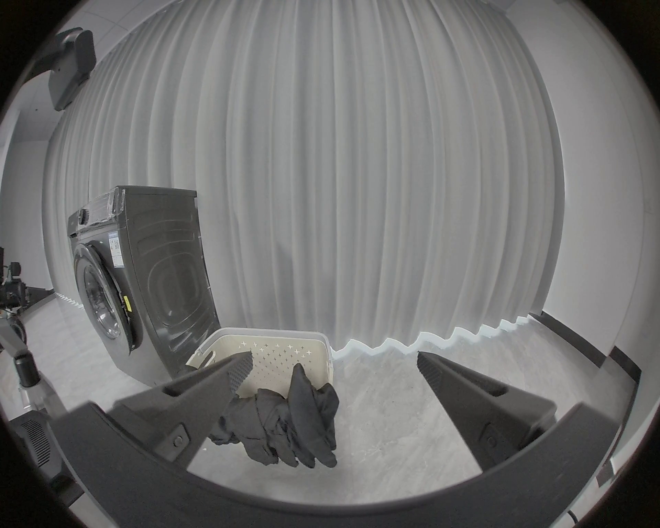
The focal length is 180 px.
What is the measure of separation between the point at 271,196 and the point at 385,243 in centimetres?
53.2

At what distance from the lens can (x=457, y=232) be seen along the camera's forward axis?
0.740m

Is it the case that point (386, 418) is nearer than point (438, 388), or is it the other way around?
point (438, 388)

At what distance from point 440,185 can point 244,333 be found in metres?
0.944

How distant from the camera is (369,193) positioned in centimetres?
71.2

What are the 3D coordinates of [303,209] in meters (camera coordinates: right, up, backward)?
(-0.111, 0.222, -0.707)

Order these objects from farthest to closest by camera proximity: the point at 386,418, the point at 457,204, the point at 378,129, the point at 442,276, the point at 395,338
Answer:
the point at 395,338, the point at 442,276, the point at 457,204, the point at 378,129, the point at 386,418

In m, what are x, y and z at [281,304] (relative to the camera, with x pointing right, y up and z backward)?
(-0.252, -0.206, -0.888)

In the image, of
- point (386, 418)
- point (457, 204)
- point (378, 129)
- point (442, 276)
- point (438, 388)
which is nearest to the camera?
point (438, 388)

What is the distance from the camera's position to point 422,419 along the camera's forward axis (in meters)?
0.490

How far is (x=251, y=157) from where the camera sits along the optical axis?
646 mm

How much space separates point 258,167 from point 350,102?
466 mm

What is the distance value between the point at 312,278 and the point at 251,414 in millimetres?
582

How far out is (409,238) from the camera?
0.769 meters

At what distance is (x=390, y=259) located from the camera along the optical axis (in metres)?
0.752

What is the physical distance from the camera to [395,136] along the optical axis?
605 mm

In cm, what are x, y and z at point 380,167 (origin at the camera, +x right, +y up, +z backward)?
(19.9, 38.7, -65.8)

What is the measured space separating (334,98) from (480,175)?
710mm

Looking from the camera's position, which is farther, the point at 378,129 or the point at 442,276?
the point at 442,276

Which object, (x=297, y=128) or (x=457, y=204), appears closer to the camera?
(x=297, y=128)

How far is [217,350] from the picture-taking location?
485mm

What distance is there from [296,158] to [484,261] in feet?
3.456

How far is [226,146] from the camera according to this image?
66.2cm
